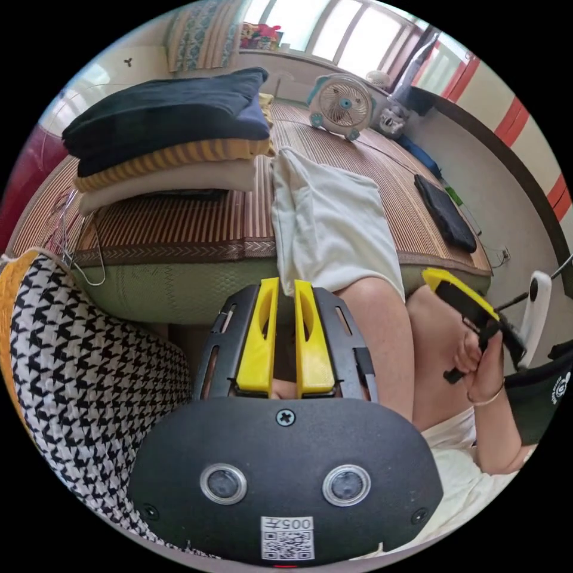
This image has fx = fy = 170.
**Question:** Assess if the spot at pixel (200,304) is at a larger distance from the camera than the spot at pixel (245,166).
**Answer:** Yep.

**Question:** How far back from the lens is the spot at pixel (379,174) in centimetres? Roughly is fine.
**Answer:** 46

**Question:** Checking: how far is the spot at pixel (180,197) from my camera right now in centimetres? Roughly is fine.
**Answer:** 24

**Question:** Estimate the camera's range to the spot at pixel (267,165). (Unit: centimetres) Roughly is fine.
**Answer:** 31

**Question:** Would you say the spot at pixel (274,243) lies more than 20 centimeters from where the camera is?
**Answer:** Yep.

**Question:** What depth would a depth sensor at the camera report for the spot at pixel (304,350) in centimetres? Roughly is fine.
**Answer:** 8

